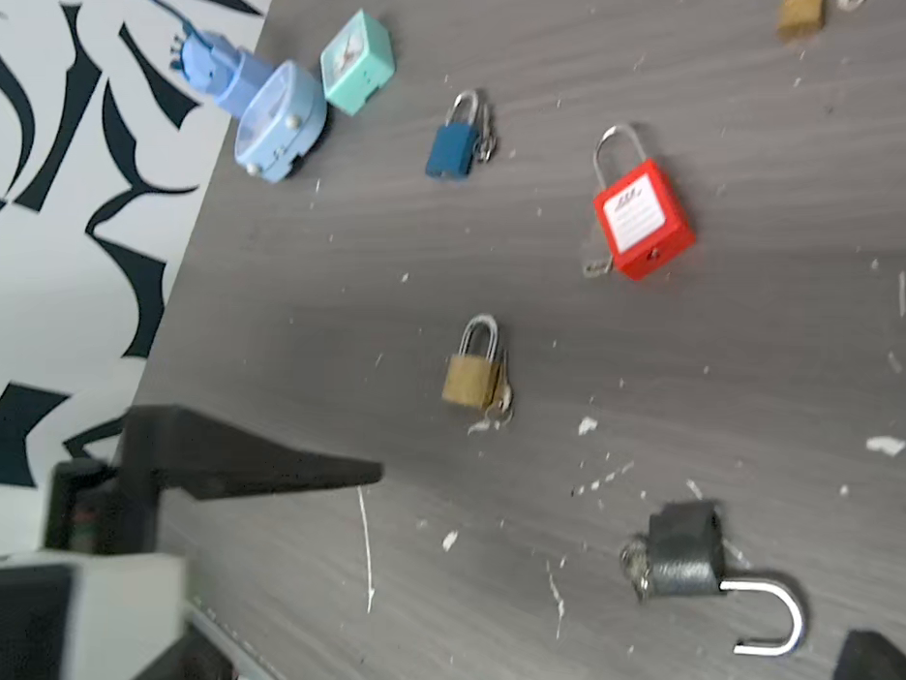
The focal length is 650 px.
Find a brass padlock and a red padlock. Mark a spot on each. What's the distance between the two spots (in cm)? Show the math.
Brass padlock: pixel (800, 8), depth ~ 31.9 cm
Red padlock: pixel (640, 209), depth ~ 32.8 cm
Difference in the image plane ~ 12.0 cm
Depth difference = 32.8 - 31.9 = 0.9 cm
Total distance = sqrt(difference in the image plane**2 + depth difference**2) = sqrt(12.0**2 + 0.9**2) = 12.0 cm
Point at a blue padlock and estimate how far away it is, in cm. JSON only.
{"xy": [459, 137], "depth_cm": 45.5}
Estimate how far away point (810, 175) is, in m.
0.299
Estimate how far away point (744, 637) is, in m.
0.258
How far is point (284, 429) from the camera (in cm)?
50.4
